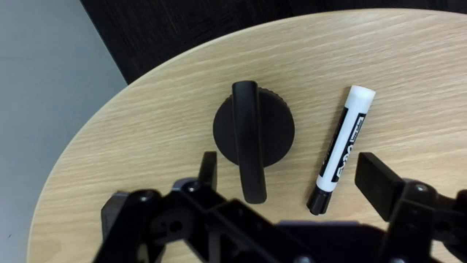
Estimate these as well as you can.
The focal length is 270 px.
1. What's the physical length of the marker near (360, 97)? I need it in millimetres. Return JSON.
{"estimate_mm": 118}
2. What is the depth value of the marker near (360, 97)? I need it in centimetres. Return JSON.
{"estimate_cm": 20.7}
